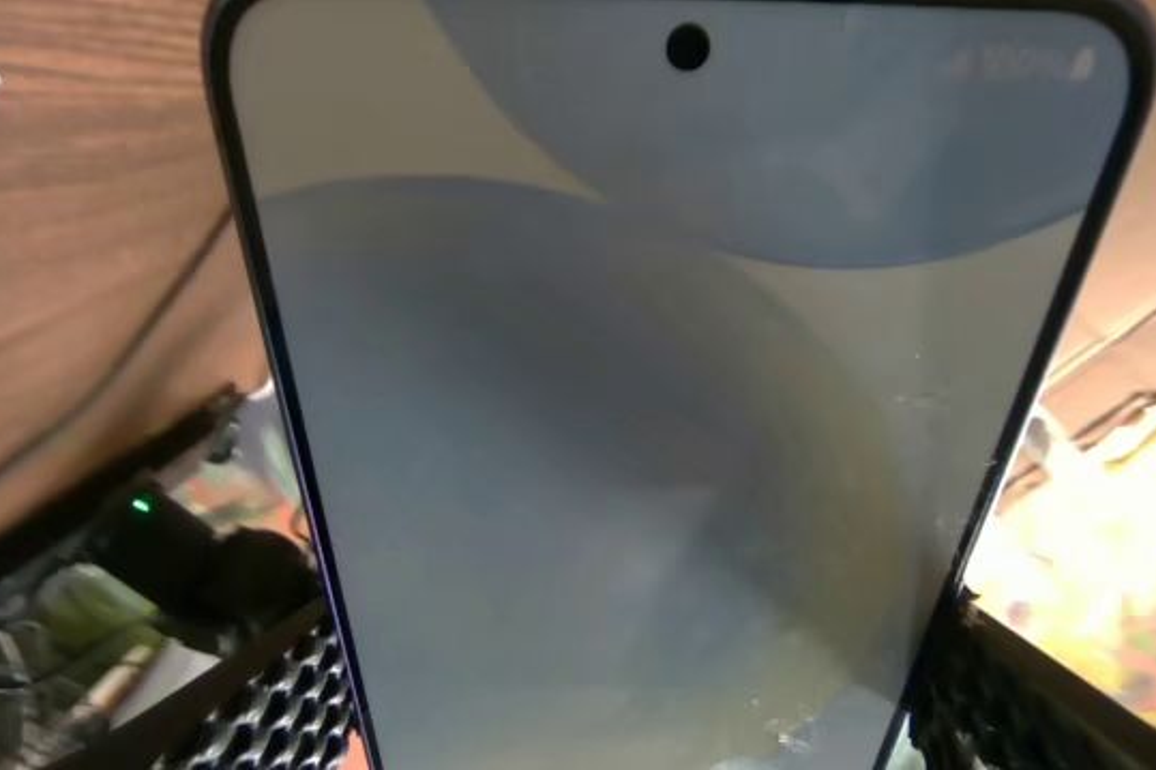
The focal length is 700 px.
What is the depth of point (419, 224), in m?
0.06
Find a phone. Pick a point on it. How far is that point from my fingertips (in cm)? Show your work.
Where the fingertips would meet: pixel (601, 631), depth ≈ 9.5 cm
Phone: pixel (672, 241), depth ≈ 6.5 cm
Forward = object depth - fingertip depth = 6.5 - 9.5 = -3.0 cm
Right of the fingertips ≈ 0.7 cm
Down from the fingertips ≈ -4.7 cm
Straight-line distance = √(forward² + right² + down²) = √((-3.0)² + 0.7² + (-4.7)²) = 5.6 cm
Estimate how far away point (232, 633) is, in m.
0.47
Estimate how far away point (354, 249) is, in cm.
6.5
